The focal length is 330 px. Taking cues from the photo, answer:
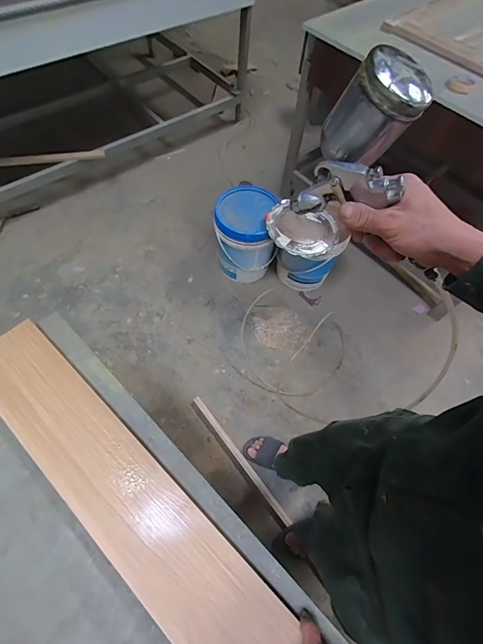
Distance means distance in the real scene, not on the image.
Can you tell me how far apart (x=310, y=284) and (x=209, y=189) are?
89.5 cm

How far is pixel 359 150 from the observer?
0.36 metres

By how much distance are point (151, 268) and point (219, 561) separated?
1.45 m

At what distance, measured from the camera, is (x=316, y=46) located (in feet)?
4.54

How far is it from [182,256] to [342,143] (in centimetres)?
154.0

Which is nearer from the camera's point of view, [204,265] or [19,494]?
[19,494]

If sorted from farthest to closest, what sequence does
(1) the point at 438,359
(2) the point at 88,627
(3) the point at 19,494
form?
(1) the point at 438,359, (3) the point at 19,494, (2) the point at 88,627

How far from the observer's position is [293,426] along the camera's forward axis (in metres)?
1.44

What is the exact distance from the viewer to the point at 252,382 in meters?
1.50

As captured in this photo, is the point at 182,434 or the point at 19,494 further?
the point at 182,434

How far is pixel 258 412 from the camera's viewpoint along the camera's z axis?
144.4 cm

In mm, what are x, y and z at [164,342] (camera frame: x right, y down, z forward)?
(-372, 100, 1596)

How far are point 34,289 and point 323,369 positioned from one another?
58.91 inches

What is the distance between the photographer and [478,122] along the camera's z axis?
1.11 meters

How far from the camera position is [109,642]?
49.1 centimetres

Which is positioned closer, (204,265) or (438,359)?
(438,359)

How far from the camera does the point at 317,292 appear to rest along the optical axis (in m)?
1.70

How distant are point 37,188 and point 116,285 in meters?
0.89

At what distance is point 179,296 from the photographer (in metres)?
1.72

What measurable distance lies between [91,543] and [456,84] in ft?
5.58

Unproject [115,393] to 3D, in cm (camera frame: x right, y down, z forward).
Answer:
(-25.4, 14.3, 66.5)

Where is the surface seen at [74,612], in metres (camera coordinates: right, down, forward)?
(-0.256, 0.446, 0.507)

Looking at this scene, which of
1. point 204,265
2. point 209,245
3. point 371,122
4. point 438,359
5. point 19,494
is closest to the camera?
point 371,122
